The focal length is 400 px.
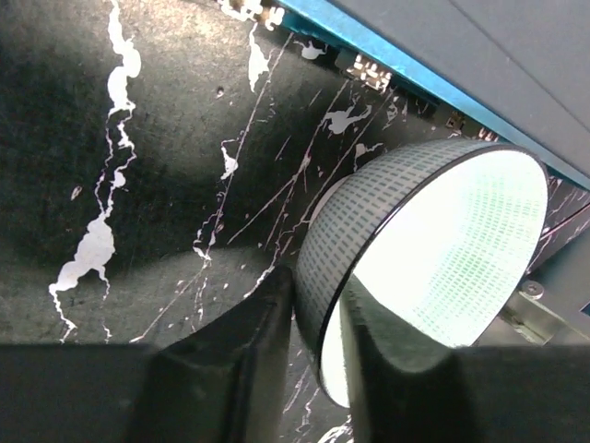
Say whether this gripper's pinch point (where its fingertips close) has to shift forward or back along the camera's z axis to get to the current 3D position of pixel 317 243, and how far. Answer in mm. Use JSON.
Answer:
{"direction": "back", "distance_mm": 27}

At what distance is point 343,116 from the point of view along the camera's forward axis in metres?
0.153

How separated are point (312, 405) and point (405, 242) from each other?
0.139 meters

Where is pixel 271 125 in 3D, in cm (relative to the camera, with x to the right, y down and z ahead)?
(-0.8, -3.3, 14.0)

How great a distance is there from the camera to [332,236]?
0.116m

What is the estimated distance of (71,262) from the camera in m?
0.128

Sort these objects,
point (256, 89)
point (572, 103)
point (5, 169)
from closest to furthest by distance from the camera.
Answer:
1. point (5, 169)
2. point (256, 89)
3. point (572, 103)

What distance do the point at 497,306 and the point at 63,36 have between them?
0.178 meters

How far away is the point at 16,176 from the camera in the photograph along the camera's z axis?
10.9 cm

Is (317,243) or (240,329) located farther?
(317,243)

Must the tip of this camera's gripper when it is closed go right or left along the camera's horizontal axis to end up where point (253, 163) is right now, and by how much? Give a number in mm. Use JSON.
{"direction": "left", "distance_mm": 22}

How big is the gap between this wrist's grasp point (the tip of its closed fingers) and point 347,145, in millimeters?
53

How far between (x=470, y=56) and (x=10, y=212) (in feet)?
0.451

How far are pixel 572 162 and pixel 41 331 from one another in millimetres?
227

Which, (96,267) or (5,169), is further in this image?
(96,267)

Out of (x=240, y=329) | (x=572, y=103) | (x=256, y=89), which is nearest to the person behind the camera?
(x=240, y=329)

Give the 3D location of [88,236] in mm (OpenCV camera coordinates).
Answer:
(-64, 5, 127)

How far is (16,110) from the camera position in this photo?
10.2cm

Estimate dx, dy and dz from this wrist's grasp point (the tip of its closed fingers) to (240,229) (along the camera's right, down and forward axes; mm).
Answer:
(-28, -16, 6)

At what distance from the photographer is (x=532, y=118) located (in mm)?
144

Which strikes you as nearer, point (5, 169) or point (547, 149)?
point (5, 169)

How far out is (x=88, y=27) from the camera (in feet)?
0.332

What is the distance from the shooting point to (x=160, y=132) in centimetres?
12.3

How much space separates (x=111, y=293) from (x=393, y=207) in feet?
0.330

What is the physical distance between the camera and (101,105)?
0.365 ft

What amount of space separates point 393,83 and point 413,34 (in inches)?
2.29

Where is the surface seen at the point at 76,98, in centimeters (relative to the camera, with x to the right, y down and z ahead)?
(-5.7, -3.2, 10.7)
